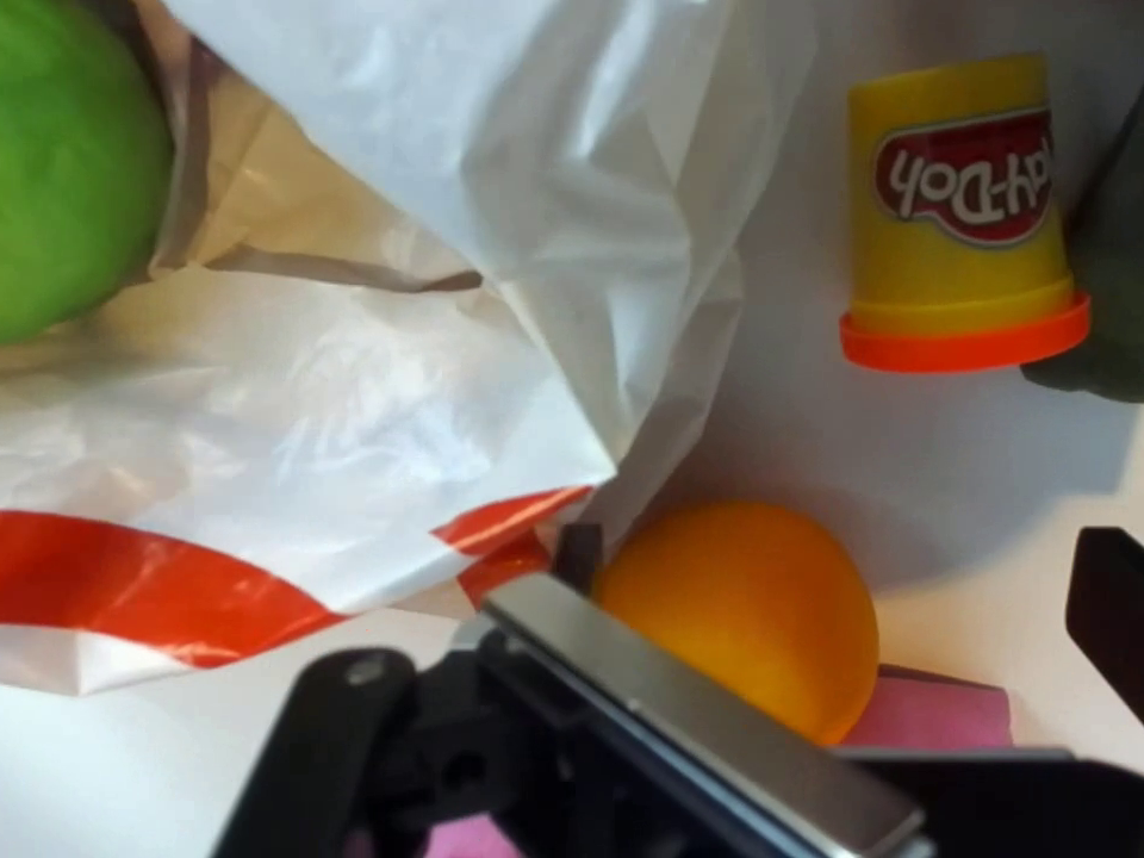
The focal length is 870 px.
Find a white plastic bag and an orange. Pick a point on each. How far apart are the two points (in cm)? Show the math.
White plastic bag: pixel (223, 466), depth ≈ 17.6 cm
Orange: pixel (732, 582), depth ≈ 21.0 cm
Offset across the image ≈ 10.9 cm
Depth offset = 21.0 − 17.6 = 3.4 cm
Straight-line distance = √(offset across the image² + depth offset²) = √(10.9² + 3.4²) = 11.4 cm
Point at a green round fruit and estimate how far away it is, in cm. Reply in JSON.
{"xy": [37, 126], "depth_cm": 16.2}
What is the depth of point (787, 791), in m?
0.078
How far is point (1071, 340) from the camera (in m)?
0.172
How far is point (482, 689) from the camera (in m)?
0.108
